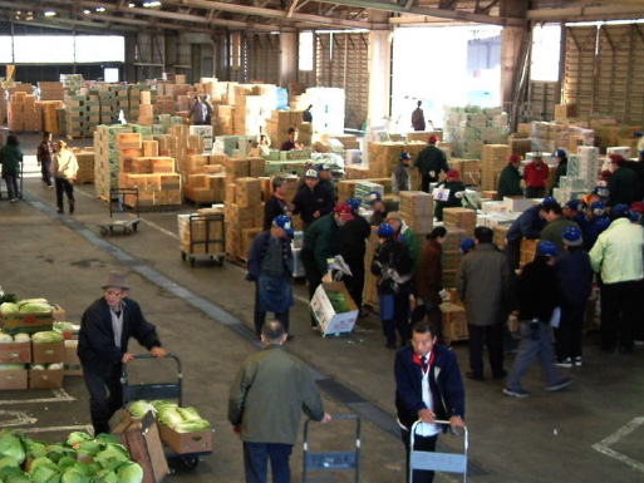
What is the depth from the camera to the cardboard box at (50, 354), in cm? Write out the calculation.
Opposite edges: (32, 353), (65, 353)
Physical size parallel to the image plane ≈ 38.9 cm
Size in pixels = 65 - 32 = 33 px
Focal length ≈ 1160 px
Distance from the camera = focal length · physical size / size in pixels = 1160 · 38.9 / 33 = 1367.4 cm
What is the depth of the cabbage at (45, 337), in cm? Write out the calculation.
Opposite edges: (31, 337), (63, 336)
Physical size parallel to the image plane ≈ 37.3 cm
Size in pixels = √((63 - 31)² + (337 - 336)²) = 32 px
Distance from the camera = focal length · physical size / size in pixels = 1160 · 37.3 / 32 = 1352.1 cm
